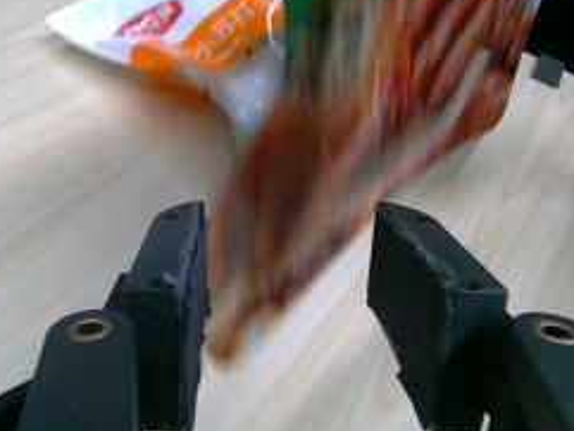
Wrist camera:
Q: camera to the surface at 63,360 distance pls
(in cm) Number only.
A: 6.0
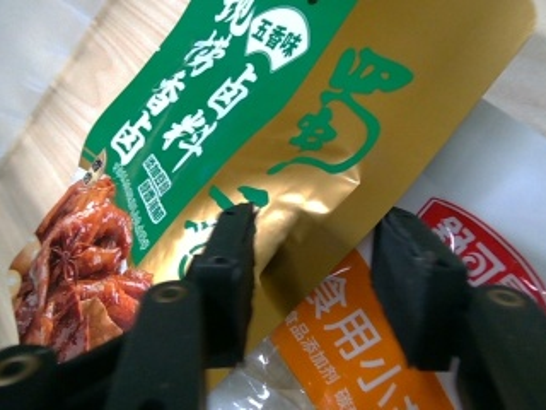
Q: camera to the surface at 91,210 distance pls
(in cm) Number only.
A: 17.8
